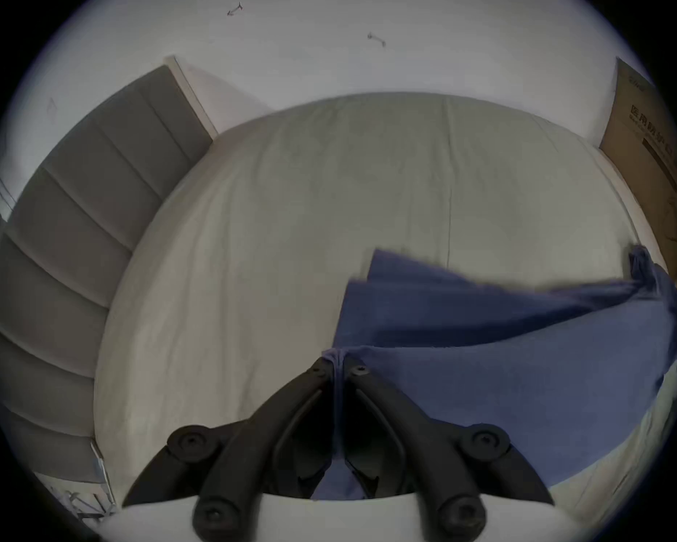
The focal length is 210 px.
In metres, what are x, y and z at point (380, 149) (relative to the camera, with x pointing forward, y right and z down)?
(0.247, 0.057, -0.165)

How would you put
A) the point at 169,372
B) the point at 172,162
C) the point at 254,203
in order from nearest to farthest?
the point at 169,372 < the point at 254,203 < the point at 172,162

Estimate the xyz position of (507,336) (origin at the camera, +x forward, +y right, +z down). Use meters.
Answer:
(0.119, 0.129, 0.049)

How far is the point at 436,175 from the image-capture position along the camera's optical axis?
20.4 centimetres

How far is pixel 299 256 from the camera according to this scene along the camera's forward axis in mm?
185

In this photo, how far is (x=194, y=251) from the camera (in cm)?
22.6

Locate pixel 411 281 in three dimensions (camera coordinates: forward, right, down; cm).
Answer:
(15.2, 5.6, 0.8)

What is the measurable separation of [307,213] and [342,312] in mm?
113

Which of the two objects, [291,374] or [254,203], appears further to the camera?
[254,203]

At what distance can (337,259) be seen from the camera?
0.176m

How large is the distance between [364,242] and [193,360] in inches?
7.79

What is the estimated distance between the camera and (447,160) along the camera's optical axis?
21.5 cm

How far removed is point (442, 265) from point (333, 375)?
12.1 centimetres

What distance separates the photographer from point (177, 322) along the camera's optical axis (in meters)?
0.180

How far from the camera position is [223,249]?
0.213 meters

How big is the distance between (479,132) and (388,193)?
0.244m

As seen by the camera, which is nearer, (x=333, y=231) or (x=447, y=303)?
(x=447, y=303)

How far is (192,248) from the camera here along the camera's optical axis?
0.231 m

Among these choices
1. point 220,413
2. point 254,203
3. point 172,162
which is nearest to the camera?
point 220,413

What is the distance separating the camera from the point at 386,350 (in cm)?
13.3

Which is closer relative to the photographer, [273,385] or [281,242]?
[273,385]

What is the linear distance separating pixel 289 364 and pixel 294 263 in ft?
0.286

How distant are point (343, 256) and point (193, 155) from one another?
63.2cm
